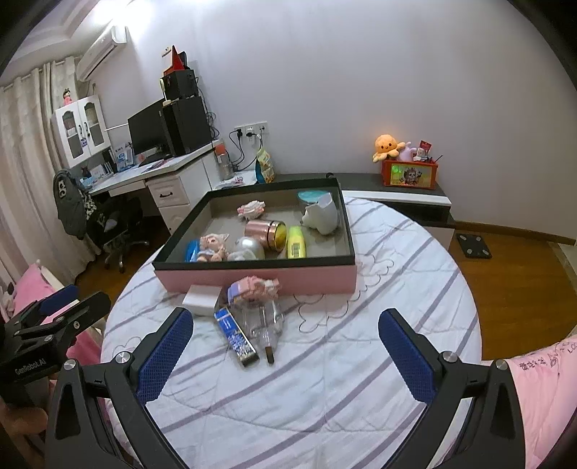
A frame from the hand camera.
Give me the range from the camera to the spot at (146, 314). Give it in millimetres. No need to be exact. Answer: 275 millimetres
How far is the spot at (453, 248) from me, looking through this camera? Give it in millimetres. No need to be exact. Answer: 1197 millimetres
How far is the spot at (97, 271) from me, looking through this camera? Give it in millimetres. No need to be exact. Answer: 1670 millimetres
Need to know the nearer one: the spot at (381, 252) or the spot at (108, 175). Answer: the spot at (381, 252)
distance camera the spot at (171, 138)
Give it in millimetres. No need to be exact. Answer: 1160 millimetres
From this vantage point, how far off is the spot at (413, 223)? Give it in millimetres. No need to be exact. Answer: 346 millimetres
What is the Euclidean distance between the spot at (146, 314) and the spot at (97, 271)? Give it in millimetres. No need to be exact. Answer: 2200 millimetres
